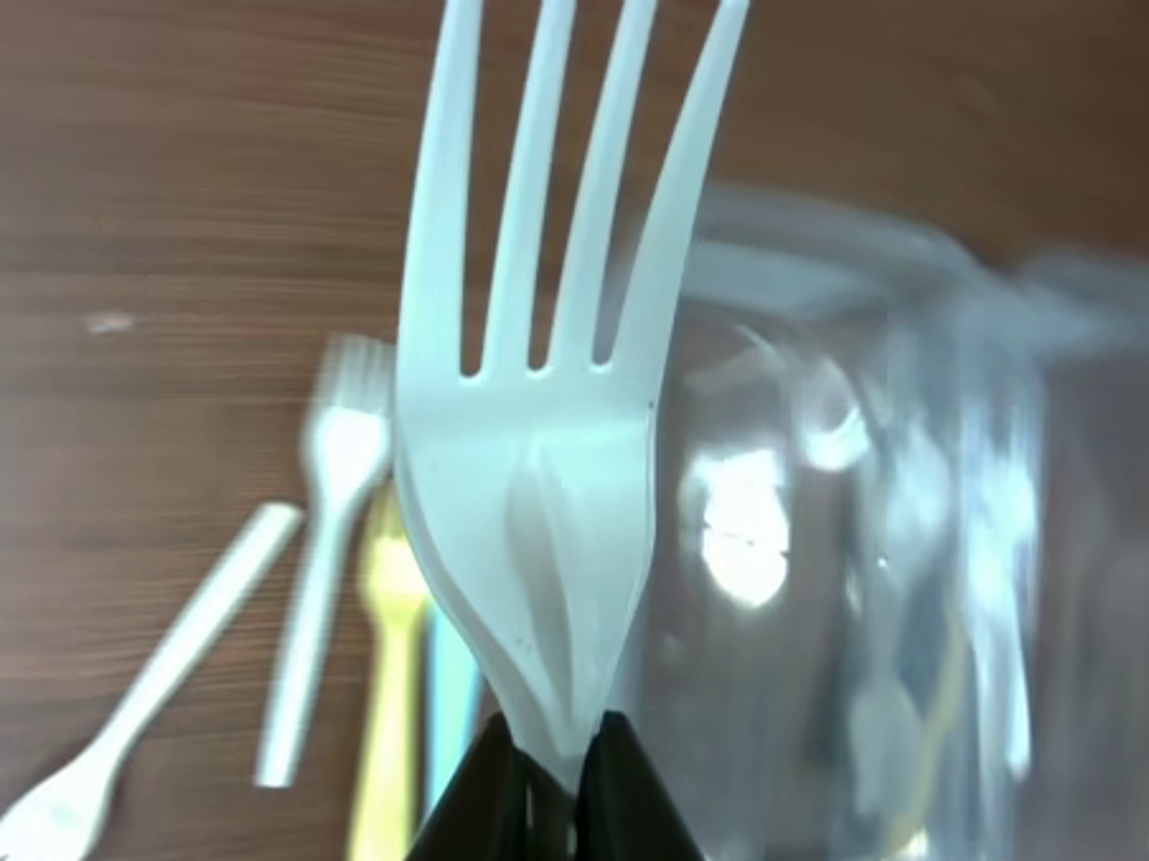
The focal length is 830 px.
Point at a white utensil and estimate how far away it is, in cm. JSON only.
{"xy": [344, 435], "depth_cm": 30.3}
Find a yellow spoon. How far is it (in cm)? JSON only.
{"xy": [395, 593], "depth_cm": 30.8}
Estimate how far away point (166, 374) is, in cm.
29.0
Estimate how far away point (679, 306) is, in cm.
35.6
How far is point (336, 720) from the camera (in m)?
0.305
